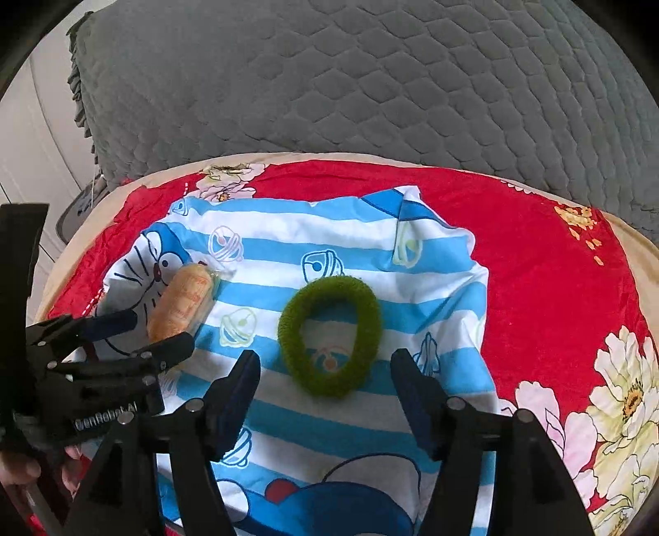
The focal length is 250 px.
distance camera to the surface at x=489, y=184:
0.227 meters
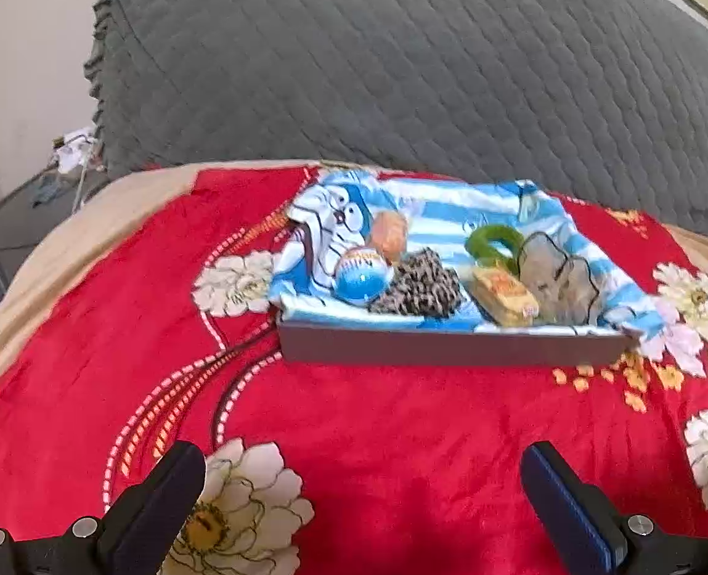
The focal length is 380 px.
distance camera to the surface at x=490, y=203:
0.449 meters
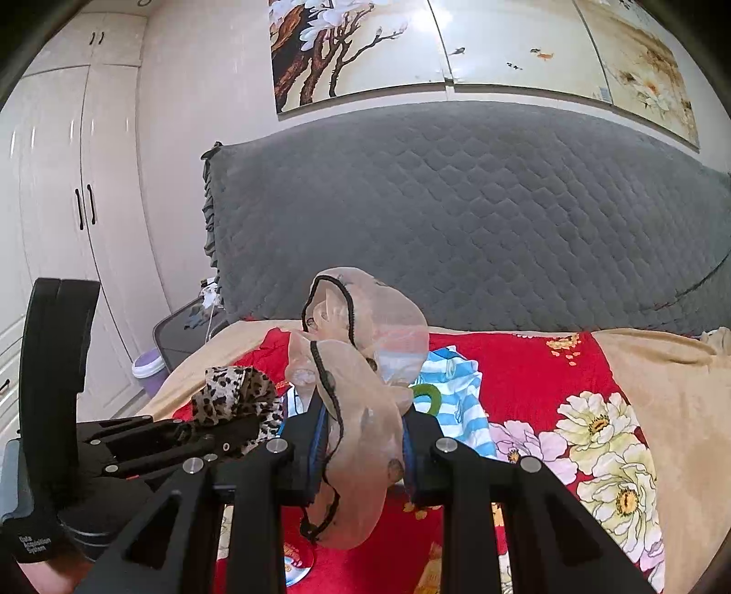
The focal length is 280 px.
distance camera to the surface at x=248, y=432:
0.157 meters
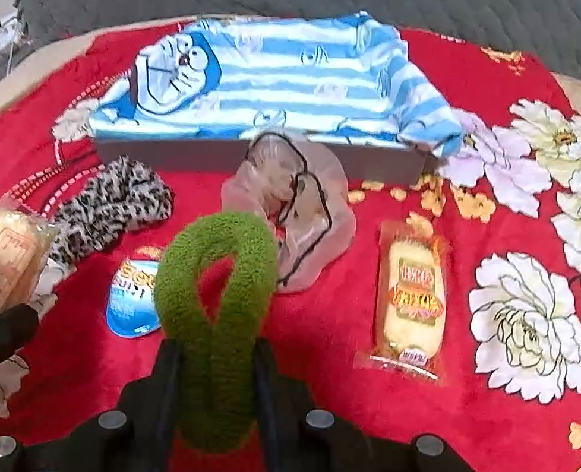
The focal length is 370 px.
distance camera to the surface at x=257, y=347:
0.114 meters
